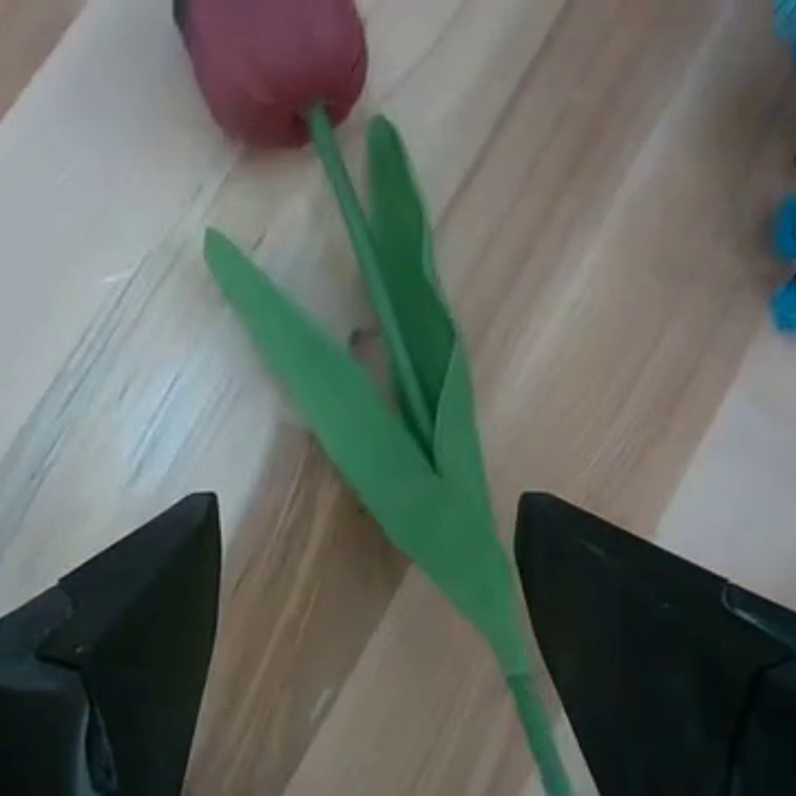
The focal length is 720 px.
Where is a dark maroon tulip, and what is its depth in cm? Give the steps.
Location: (279, 65)
Edge pixels: (195, 75), (365, 75)
Size in the image = 365 − 195 = 170 px
Actual size ≈ 3.6 cm
Depth = focal length × actual size ÷ size in the image = 720 × 3.6 ÷ 170 = 15.2 cm
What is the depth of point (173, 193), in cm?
16.6
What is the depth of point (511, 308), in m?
0.167
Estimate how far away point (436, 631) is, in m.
0.156
